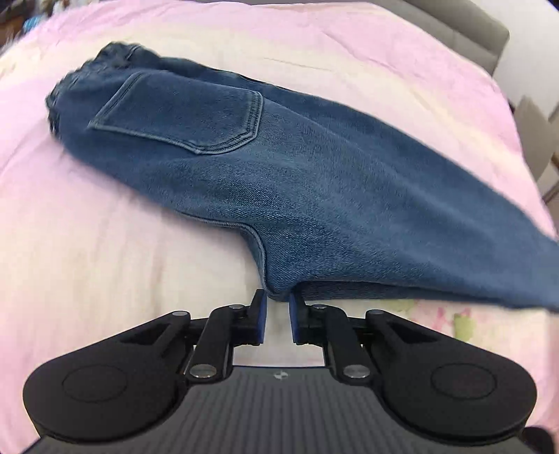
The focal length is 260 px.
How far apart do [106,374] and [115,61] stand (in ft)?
1.022

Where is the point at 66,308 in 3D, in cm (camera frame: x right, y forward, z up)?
(-14.2, 12.6, -5.1)

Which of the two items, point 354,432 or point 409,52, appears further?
point 409,52

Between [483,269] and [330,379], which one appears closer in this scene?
[330,379]

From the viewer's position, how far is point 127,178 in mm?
185

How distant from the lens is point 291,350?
14.5 centimetres

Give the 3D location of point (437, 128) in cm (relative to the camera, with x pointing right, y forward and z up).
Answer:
(27.5, 37.3, 17.9)

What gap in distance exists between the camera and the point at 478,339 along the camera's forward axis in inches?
6.78

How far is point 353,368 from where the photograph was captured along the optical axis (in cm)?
6.1

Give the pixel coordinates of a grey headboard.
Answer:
(472, 31)

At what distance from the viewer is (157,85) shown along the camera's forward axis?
20.3 cm

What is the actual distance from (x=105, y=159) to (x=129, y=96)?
0.065m

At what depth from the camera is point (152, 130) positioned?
19.6cm

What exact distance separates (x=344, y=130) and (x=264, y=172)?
5.07 inches

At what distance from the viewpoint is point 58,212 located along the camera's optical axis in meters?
0.159

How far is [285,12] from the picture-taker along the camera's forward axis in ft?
1.710

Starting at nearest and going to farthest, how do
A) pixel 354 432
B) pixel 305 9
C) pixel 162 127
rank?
pixel 354 432 < pixel 162 127 < pixel 305 9

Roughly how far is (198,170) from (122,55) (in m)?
0.204
